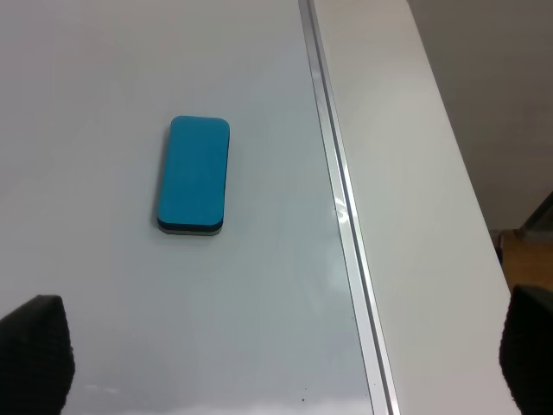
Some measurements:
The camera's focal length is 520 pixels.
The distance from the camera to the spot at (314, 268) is 42.7 centimetres.
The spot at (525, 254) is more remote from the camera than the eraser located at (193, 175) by 110.7 centimetres.
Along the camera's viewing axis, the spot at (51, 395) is 11.0 centimetres out.
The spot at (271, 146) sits 50.2 centimetres from the camera.
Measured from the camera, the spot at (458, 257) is 45.2 centimetres away.
